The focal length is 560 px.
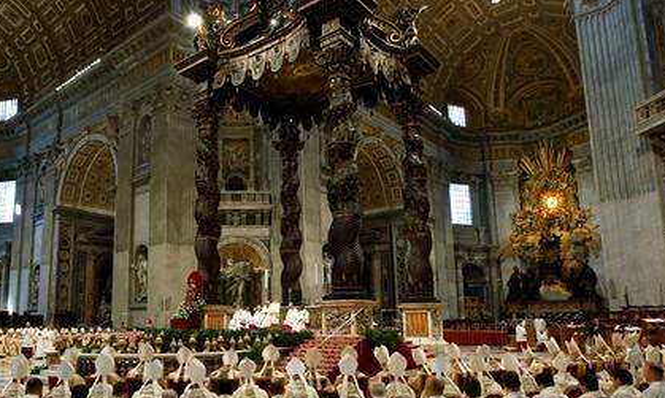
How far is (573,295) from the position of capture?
2249 cm

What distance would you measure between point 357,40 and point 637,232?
344 inches

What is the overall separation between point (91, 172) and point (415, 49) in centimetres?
1652

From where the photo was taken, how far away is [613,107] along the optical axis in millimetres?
14283

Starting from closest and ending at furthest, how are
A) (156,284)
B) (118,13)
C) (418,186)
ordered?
(418,186), (156,284), (118,13)

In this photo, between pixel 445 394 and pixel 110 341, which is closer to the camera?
pixel 445 394

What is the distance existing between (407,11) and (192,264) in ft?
34.4

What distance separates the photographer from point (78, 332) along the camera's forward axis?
52.6 feet

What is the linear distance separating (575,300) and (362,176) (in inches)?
390

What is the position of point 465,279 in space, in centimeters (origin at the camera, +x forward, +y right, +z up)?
(2605, 619, -378)

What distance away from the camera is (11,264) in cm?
2336

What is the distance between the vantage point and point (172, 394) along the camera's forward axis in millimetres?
3720

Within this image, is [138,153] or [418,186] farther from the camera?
[138,153]

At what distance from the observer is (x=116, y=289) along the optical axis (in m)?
18.0

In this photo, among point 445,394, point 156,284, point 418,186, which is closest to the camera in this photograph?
point 445,394

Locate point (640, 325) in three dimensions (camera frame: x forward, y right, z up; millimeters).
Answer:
(10301, 5613, -2324)

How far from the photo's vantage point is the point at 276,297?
1729cm

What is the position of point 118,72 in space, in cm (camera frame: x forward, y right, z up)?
(1993, -776, 459)

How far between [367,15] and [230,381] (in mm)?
6422

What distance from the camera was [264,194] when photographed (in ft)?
59.6

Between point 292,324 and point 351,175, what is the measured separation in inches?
141

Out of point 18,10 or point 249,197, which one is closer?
point 249,197

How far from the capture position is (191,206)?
17575mm
